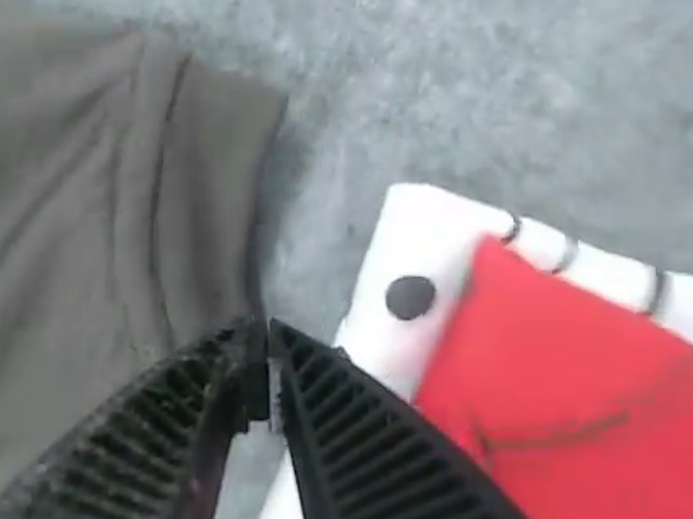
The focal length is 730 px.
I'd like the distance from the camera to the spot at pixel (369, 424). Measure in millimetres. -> 104mm
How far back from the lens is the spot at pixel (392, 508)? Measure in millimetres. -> 90mm
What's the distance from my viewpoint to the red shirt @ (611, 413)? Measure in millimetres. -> 141mm
